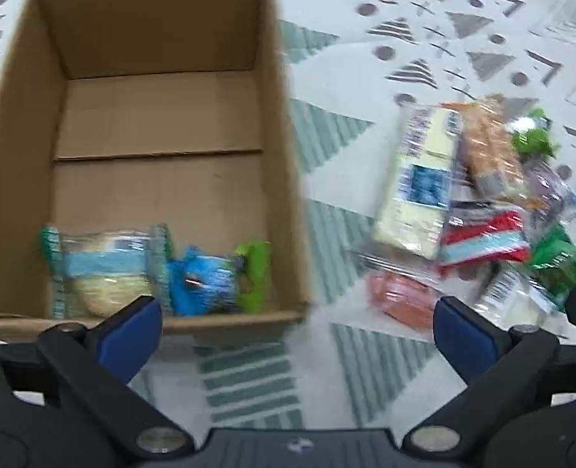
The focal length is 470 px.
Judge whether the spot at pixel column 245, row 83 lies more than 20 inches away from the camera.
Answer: no
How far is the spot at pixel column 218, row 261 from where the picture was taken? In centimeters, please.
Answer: 25.5 centimeters
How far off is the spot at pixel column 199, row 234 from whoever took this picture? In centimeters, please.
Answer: 28.4 centimeters
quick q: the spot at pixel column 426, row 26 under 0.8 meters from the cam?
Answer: yes
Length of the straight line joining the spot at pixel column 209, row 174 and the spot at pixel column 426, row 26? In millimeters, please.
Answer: 237 millimeters
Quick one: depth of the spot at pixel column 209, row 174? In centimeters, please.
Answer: 29.8 centimeters
